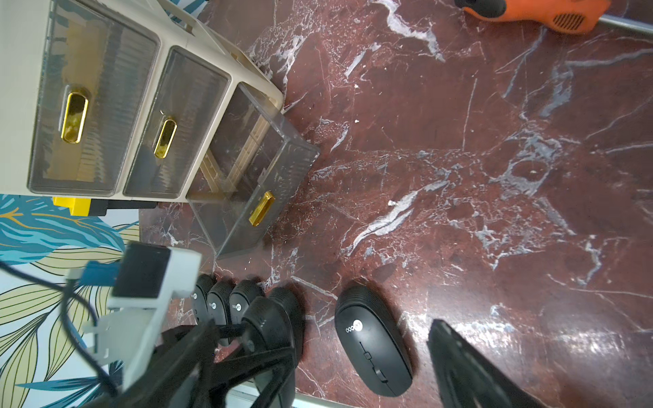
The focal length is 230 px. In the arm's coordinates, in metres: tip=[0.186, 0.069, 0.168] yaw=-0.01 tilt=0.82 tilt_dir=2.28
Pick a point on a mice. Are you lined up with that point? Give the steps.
Mice: at (366, 326)
Spot straight below the gripper: (417, 272)
Gap right in the image ≈ -0.044 m
Gap up in the image ≈ -0.048 m
Image right, in the arm's axes = (cos(yaw), sin(yaw)) = (cos(-0.01), sin(-0.01)) = (1.000, -0.010)
Image up, in the arm's axes = (-sin(yaw), cos(yaw)) = (0.010, 1.000)
Move = gap right * image right + gap up * image up = -0.044 * (1.000, -0.010) + (-0.048) * (0.010, 1.000) = (-0.044, -0.048) m
New position = tip + move = (0.186, 0.069) + (-0.044, -0.048) = (0.142, 0.021) m
Distance to move = sqrt((-0.044)^2 + (-0.048)^2) = 0.065 m
Lined up (within 0.02 m)? 0.065 >= 0.02, so no
